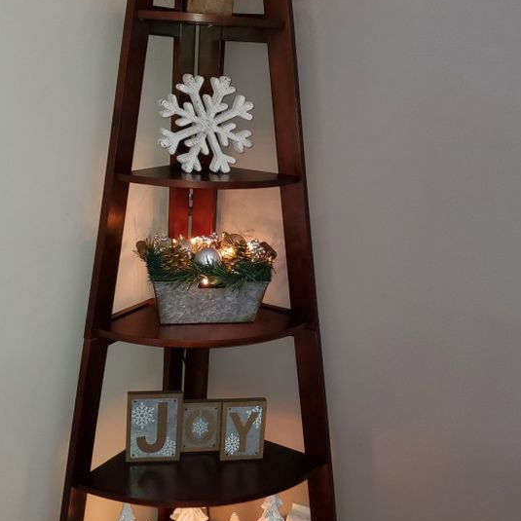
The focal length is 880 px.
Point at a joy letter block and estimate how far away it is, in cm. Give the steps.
Pixel: (154, 427)
Endpoints: (148, 462), (159, 392)
Size in the image = sqrt((159 - 148)^2 + (462 - 392)^2) = 71 px
Real size: about 16.4 cm
Distance from the camera = focal length * real size / size in the image = 880 * 16.4 / 71 = 203.3 cm
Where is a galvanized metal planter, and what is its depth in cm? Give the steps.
Pixel: (207, 303)
Endpoints: (157, 303), (261, 301)
Size in the image = sqrt((261 - 157)^2 + (303 - 301)^2) = 104 px
Real size: about 23.6 cm
Distance from the camera = focal length * real size / size in the image = 880 * 23.6 / 104 = 199.7 cm
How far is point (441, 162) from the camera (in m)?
1.956
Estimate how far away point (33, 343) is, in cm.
193.5
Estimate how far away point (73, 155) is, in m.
1.968
